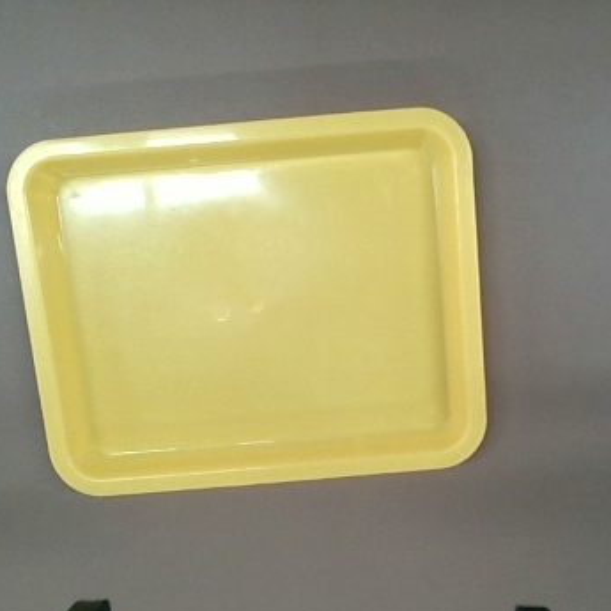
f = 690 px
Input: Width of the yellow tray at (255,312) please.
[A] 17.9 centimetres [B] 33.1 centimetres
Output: [B]
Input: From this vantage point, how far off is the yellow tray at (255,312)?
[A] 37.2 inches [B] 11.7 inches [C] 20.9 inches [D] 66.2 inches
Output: [C]
